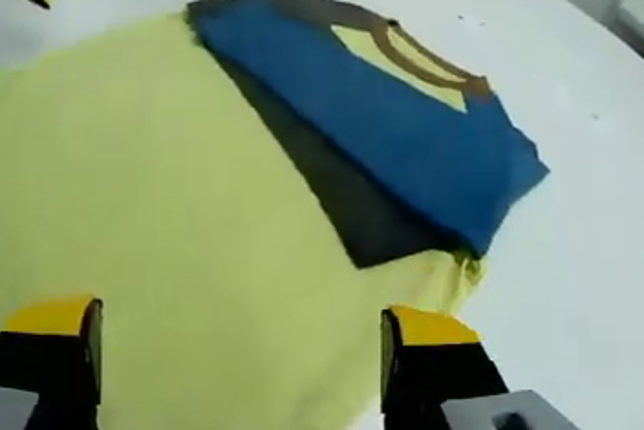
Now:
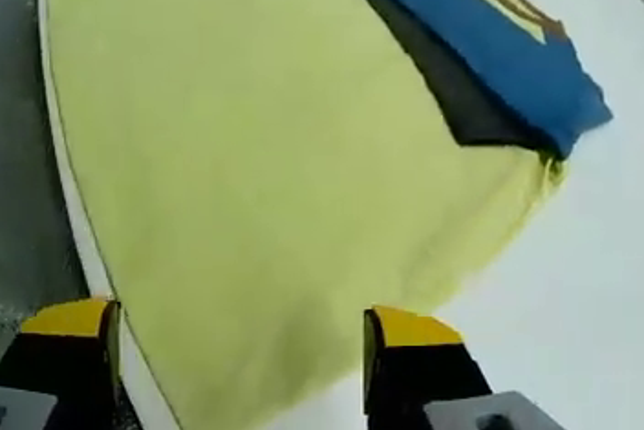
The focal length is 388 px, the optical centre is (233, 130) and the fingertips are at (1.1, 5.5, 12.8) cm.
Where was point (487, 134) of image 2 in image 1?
[390, 249]
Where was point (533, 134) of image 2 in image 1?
[445, 236]
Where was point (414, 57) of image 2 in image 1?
[307, 175]
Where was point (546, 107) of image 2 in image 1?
[461, 199]
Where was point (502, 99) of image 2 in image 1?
[408, 203]
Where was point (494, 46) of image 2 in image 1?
[402, 136]
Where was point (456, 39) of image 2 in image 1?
[355, 141]
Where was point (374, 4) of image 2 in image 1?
[266, 118]
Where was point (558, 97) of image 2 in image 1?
[478, 182]
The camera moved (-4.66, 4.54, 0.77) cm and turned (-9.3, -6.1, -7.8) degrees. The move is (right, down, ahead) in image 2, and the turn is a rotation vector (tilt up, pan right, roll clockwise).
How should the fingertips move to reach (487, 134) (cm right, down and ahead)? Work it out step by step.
Match in image 1: (390, 249)
Lens distortion: too large to triangulate
Depth ≈ 19.4 cm
Right of the camera ≈ 15.0 cm
Down from the camera ≈ 0.3 cm
Offset = (right, down, depth) - fingertips = (15.0, 0.3, 19.4) - (1.1, 5.5, 12.8) = (13.9, -5.2, 6.6) cm
Is that point where the fingertips would close? no
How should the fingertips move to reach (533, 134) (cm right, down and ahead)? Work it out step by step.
Match in image 1: (445, 236)
Lens distortion: too large to triangulate
Depth ≈ 19.0 cm
Right of the camera ≈ 18.8 cm
Down from the camera ≈ 0.3 cm
Offset = (right, down, depth) - fingertips = (18.8, 0.3, 19.0) - (1.1, 5.5, 12.8) = (17.7, -5.2, 6.2) cm
Is that point where the fingertips would close? no
